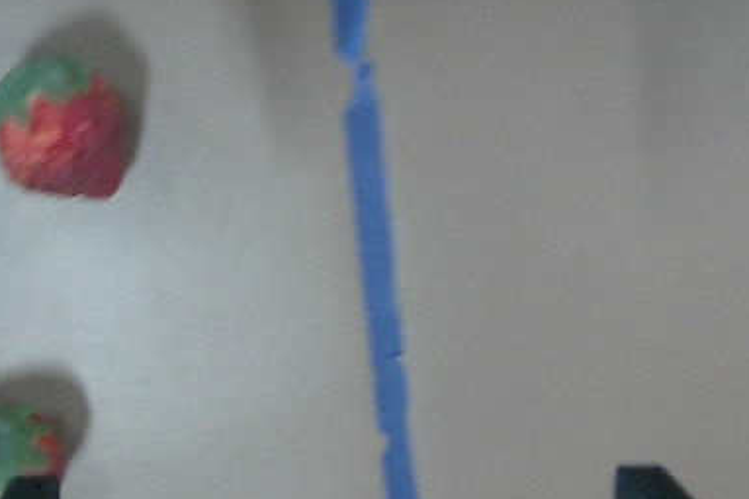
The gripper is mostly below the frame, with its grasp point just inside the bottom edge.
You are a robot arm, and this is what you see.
Vertical offset of the strawberry @ <53, 114> w.r.t. gripper axis, tool frame. I need it in mm.
Answer: About 64 mm up.
Tell me whether the strawberry @ <53, 114> is left or right of the end effector.
Answer: Pretty sure it's left.
How far in front of the tool tip does the strawberry @ <53, 114> sit along the approach axis, ignoring sideways offset (mm)?
Answer: Estimated 56 mm.
